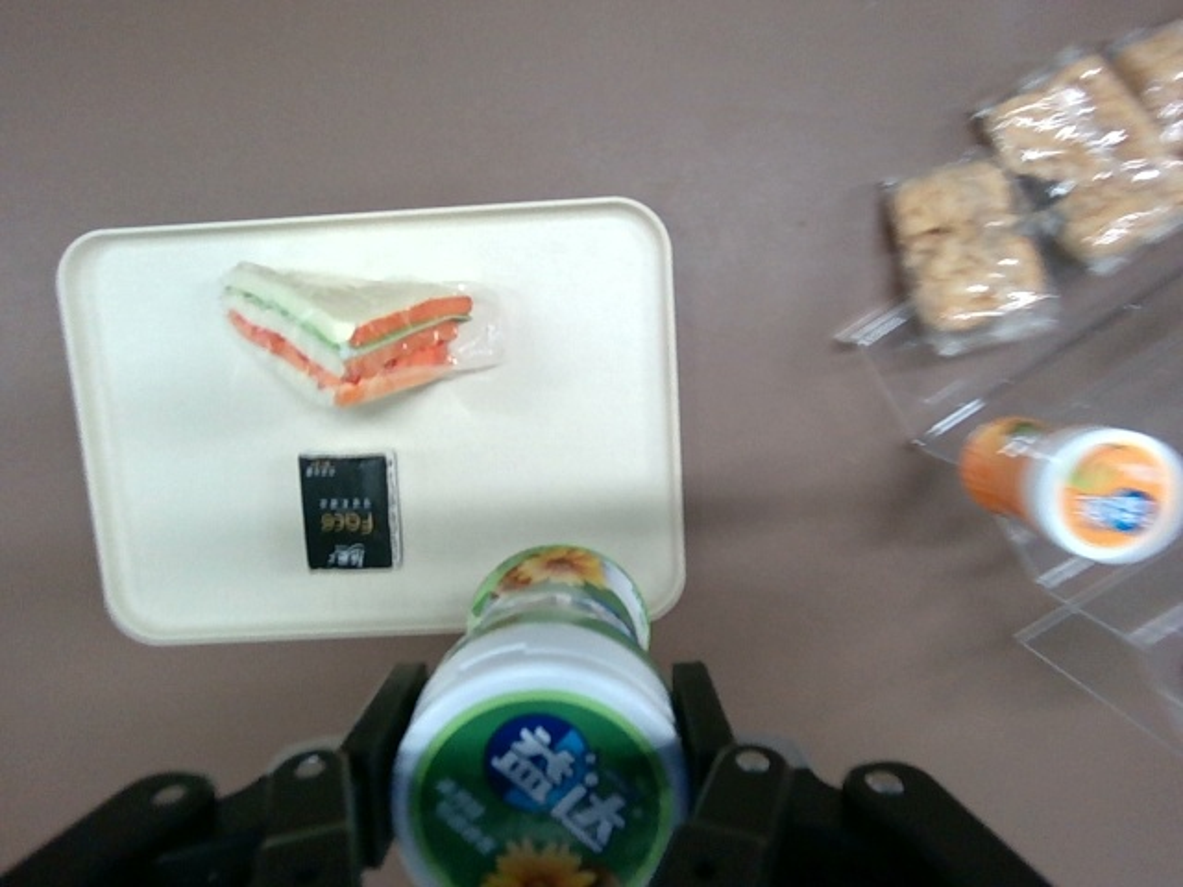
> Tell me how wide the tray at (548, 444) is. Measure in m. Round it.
0.27 metres.
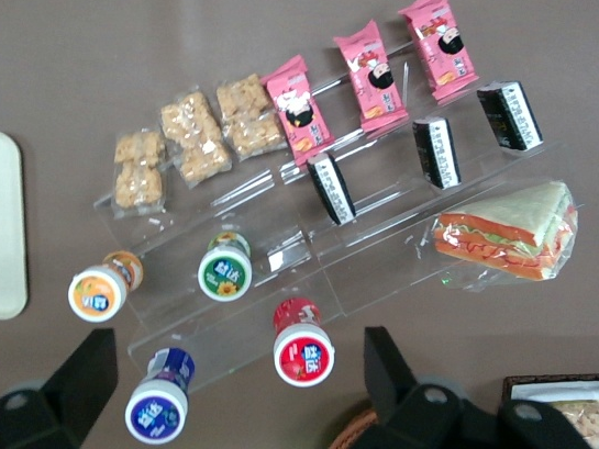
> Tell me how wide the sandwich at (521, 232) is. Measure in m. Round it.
0.12 metres.
